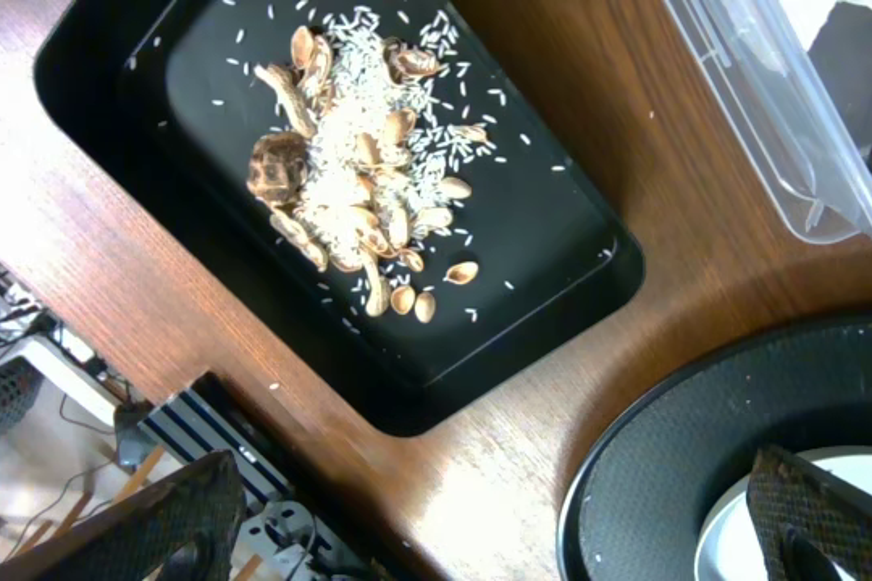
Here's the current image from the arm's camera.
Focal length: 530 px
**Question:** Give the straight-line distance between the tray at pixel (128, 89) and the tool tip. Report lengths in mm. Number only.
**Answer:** 314

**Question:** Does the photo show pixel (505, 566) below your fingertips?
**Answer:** yes

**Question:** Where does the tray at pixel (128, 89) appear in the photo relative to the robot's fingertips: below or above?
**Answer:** above

